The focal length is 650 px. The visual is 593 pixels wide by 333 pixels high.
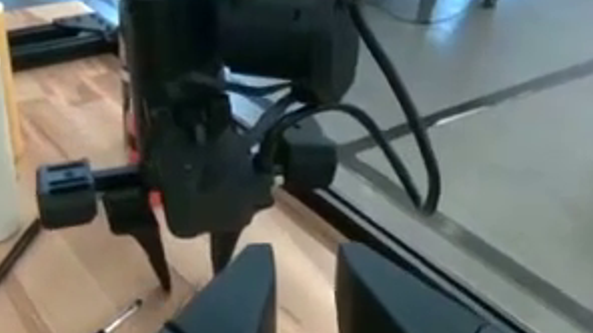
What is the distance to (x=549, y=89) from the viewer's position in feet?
9.496

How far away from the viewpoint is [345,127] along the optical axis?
2.441 metres

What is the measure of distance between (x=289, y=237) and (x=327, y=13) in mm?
224

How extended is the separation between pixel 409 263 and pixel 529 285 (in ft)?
4.757

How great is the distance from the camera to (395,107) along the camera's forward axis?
2598 millimetres

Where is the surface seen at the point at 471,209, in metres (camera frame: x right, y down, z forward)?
(0.543, 0.134, 2.071)

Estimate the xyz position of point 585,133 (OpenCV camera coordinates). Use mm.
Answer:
(1113, -128, 2580)

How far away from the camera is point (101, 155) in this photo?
576 millimetres

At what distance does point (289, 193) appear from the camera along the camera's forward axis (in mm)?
558

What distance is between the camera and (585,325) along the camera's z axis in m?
1.683

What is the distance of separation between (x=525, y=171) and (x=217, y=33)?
83.27 inches

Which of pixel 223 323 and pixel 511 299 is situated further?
pixel 511 299

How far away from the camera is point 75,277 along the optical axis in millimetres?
445

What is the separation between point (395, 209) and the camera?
2021 mm

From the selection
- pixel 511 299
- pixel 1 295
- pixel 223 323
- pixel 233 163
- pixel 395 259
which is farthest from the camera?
pixel 511 299

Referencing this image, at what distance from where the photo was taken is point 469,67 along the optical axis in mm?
3013

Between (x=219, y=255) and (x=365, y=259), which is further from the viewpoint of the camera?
(x=219, y=255)

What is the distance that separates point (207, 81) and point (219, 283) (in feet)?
0.936

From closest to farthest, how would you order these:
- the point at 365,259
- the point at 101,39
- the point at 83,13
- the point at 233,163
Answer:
1. the point at 365,259
2. the point at 233,163
3. the point at 101,39
4. the point at 83,13

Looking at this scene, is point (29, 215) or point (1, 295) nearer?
point (1, 295)

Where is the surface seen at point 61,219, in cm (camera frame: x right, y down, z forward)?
(-13.7, 3.1, 37.0)

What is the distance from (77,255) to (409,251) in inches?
9.55

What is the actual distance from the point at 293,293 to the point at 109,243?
0.467 ft
